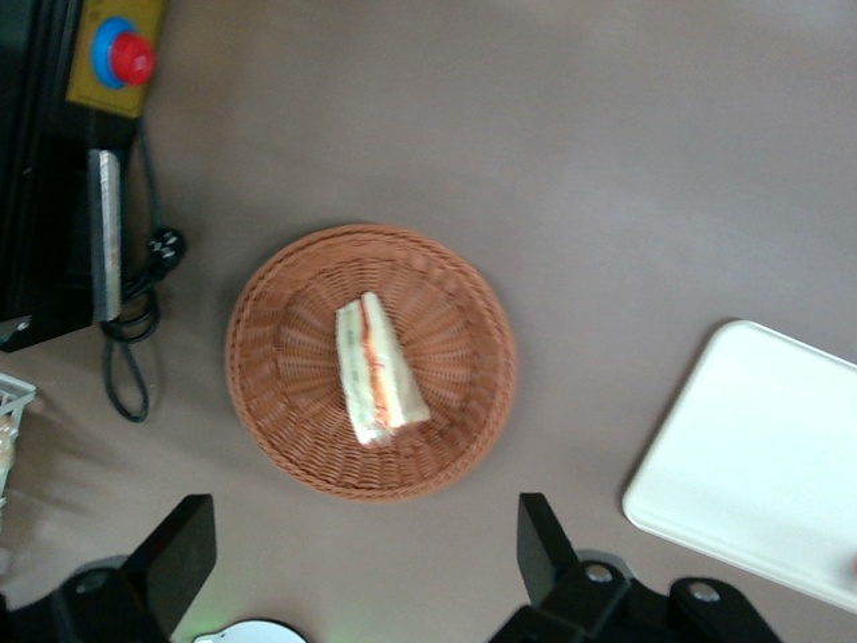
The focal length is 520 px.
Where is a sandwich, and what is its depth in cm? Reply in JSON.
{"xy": [379, 371], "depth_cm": 48.0}
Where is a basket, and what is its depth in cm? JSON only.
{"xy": [288, 442], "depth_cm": 56.9}
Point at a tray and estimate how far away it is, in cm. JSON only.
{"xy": [763, 469], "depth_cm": 58.8}
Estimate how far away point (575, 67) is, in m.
0.504
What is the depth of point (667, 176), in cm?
52.3
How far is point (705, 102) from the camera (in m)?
0.506
